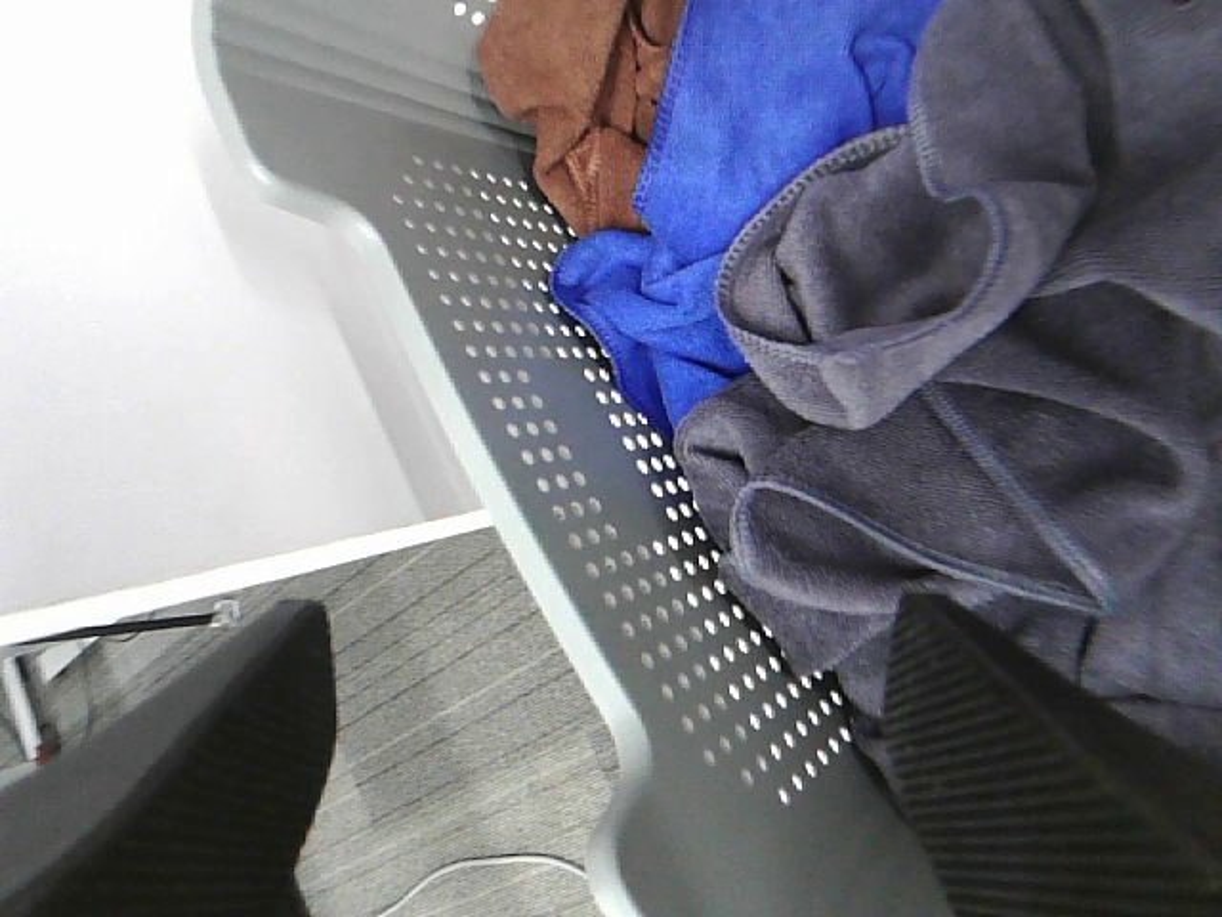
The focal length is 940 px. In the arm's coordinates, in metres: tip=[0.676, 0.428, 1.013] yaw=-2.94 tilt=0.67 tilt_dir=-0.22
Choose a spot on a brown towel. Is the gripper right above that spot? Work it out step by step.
Brown towel: pixel (575, 98)
Where the gripper would land: (973, 478)
Offset right in the image: about -0.157 m
Offset up in the image: about 0.127 m
Image right, in the arm's axes = (cos(yaw), sin(yaw)) = (cos(-2.94), sin(-2.94)) = (-0.980, -0.200)
Image up, in the arm's axes = (-sin(yaw), cos(yaw)) = (0.200, -0.980)
Move = offset right * image right + offset up * image up = -0.157 * (-0.980, -0.200) + 0.127 * (0.200, -0.980) = (0.179, -0.093) m
Target = tip + move = (0.676, 0.428) + (0.179, -0.093) = (0.855, 0.335) m
Distance to move = sqrt(0.179^2 + (-0.093)^2) = 0.202 m
Lined up (within 0.02 m)? 0.202 >= 0.02, so no
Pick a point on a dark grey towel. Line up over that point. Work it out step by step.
Dark grey towel: pixel (993, 344)
Where the gripper would land: (973, 478)
Offset right in the image: about 0.003 m
Offset up in the image: about 0.038 m
Image right, in the arm's axes = (cos(yaw), sin(yaw)) = (cos(-2.94), sin(-2.94)) = (-0.980, -0.200)
Image up, in the arm's axes = (-sin(yaw), cos(yaw)) = (0.200, -0.980)
Move = offset right * image right + offset up * image up = 0.003 * (-0.980, -0.200) + 0.038 * (0.200, -0.980) = (0.005, -0.038) m
Target = tip + move = (0.676, 0.428) + (0.005, -0.038) = (0.681, 0.390) m
Distance to move = sqrt(0.005^2 + (-0.038)^2) = 0.038 m
Lined up already (within 0.02 m)? 0.038 >= 0.02, so no
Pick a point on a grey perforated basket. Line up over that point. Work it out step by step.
Grey perforated basket: pixel (575, 480)
Where the gripper would land: (973, 478)
Offset right in the image: about -0.114 m
Offset up in the image: about -0.008 m
Image right, in the arm's axes = (cos(yaw), sin(yaw)) = (cos(-2.94), sin(-2.94)) = (-0.980, -0.200)
Image up, in the arm's axes = (-sin(yaw), cos(yaw)) = (0.200, -0.980)
Move = offset right * image right + offset up * image up = -0.114 * (-0.980, -0.200) + (-0.008) * (0.200, -0.980) = (0.110, 0.031) m
Target = tip + move = (0.676, 0.428) + (0.110, 0.031) = (0.786, 0.459) m
Distance to move = sqrt(0.110^2 + 0.031^2) = 0.114 m
Lined up already (within 0.02 m)? 0.114 >= 0.02, so no
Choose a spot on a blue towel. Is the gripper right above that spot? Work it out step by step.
Blue towel: pixel (745, 155)
Where the gripper would land: (973, 478)
Offset right in the image: about -0.091 m
Offset up in the image: about 0.102 m
Image right, in the arm's axes = (cos(yaw), sin(yaw)) = (cos(-2.94), sin(-2.94)) = (-0.980, -0.200)
Image up, in the arm's axes = (-sin(yaw), cos(yaw)) = (0.200, -0.980)
Move = offset right * image right + offset up * image up = -0.091 * (-0.980, -0.200) + 0.102 * (0.200, -0.980) = (0.110, -0.082) m
Target = tip + move = (0.676, 0.428) + (0.110, -0.082) = (0.786, 0.346) m
Distance to move = sqrt(0.110^2 + (-0.082)^2) = 0.137 m
Lined up (within 0.02 m)? 0.137 >= 0.02, so no
